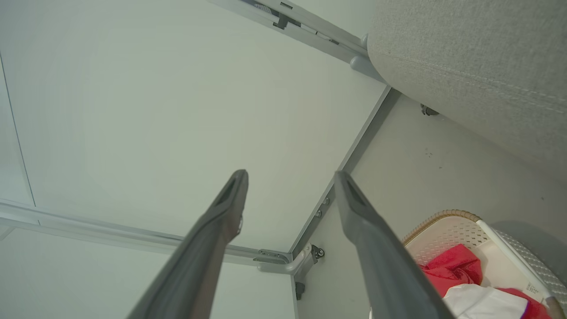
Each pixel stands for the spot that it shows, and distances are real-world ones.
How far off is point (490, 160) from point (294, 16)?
2.106 feet

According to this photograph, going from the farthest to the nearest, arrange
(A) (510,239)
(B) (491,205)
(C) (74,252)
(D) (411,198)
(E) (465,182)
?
(C) (74,252)
(D) (411,198)
(E) (465,182)
(B) (491,205)
(A) (510,239)

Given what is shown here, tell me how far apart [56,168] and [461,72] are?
50.55 inches

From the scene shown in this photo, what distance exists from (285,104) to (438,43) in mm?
573

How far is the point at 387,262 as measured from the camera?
65 millimetres

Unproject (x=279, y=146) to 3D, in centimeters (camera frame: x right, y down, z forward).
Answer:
(-2.0, -11.6, 87.1)

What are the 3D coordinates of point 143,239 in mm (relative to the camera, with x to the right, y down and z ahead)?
(-665, 303, 1004)

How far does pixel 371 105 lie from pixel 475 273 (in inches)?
23.68

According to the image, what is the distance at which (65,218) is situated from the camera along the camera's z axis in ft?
3.145

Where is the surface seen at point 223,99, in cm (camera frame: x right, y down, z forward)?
(-21.1, -26.7, 75.2)

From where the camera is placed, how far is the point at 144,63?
2.197 ft

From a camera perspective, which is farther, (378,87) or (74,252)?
(74,252)

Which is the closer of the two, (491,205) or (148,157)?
(491,205)

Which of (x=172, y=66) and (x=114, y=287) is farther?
(x=114, y=287)

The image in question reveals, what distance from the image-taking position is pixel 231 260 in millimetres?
1075

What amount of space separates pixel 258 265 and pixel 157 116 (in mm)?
821

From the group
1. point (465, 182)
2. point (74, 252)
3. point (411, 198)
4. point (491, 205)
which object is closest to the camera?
point (491, 205)

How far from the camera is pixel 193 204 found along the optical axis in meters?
1.007

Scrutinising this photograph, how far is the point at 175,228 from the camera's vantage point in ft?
3.556

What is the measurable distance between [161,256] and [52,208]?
0.558 meters

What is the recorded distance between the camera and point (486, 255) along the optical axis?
0.427 m

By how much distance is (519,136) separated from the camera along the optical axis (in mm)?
194

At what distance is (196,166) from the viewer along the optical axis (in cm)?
89.5
